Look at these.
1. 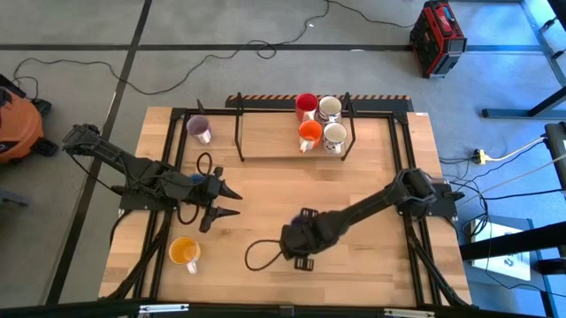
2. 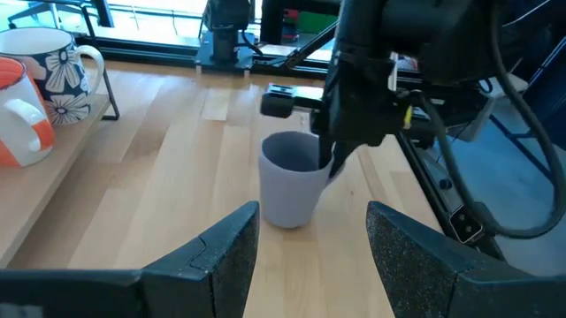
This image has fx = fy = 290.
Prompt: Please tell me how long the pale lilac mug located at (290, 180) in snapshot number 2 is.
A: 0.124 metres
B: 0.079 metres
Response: A

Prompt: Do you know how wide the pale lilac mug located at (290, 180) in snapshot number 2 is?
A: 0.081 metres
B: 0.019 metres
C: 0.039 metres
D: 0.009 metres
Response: A

